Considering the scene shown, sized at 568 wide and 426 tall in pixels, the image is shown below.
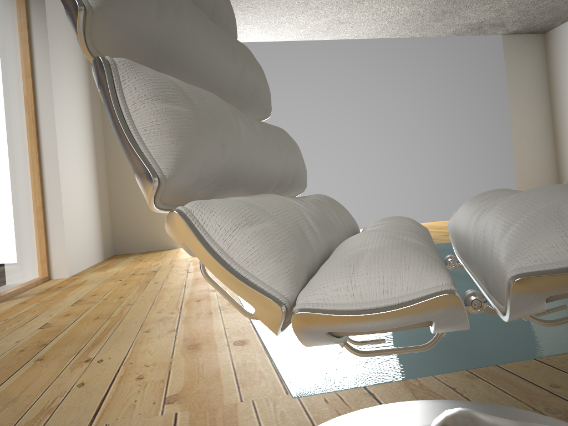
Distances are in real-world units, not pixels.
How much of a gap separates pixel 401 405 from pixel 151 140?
0.60 meters

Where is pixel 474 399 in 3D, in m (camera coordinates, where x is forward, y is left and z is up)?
(0.89, -0.35, -0.36)

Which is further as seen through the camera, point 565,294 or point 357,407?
point 357,407

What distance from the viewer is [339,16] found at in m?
5.52

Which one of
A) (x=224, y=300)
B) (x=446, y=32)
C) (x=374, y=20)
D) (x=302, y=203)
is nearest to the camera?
(x=302, y=203)

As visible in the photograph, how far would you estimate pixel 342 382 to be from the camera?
3.39 feet

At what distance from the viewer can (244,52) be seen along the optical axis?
2.53 feet

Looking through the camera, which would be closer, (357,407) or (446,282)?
(446,282)

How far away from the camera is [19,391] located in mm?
1163

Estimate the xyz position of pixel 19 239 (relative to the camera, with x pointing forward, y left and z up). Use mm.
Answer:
(3129, 1686, -262)

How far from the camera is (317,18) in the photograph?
5.51 metres

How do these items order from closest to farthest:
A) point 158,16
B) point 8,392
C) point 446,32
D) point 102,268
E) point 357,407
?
point 158,16, point 357,407, point 8,392, point 102,268, point 446,32

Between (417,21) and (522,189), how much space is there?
107 inches

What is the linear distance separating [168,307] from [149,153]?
5.91 ft

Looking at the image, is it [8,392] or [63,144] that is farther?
[63,144]

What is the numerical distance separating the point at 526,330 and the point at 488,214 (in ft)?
3.17

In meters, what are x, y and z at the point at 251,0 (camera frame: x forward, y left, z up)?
(4.89, 0.32, 1.96)

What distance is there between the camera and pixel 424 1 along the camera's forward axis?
17.4ft

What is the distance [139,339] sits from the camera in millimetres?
1564

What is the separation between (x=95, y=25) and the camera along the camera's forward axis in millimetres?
431

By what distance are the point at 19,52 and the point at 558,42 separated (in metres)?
6.47

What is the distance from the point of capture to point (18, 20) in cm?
349

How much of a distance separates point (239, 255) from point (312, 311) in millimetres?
71
